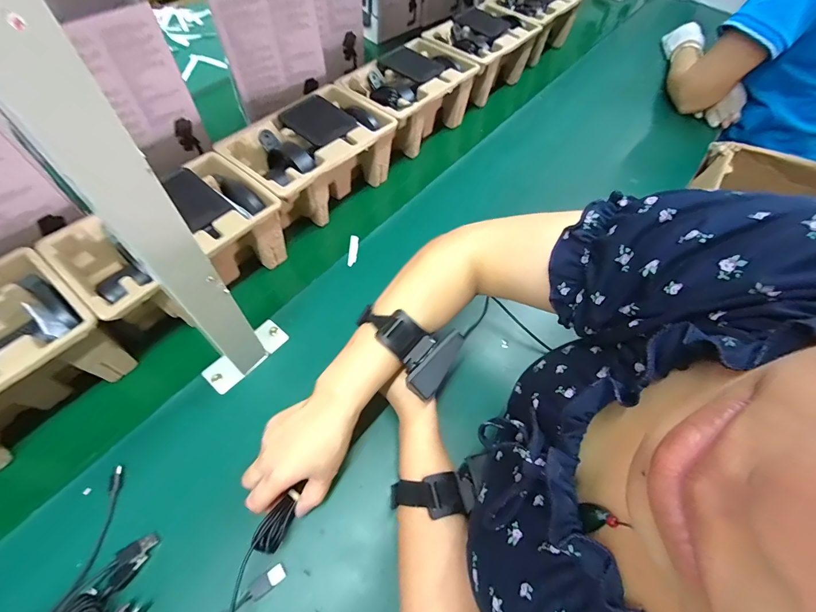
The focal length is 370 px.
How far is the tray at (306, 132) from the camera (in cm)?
57.5
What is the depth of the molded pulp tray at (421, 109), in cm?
67.4
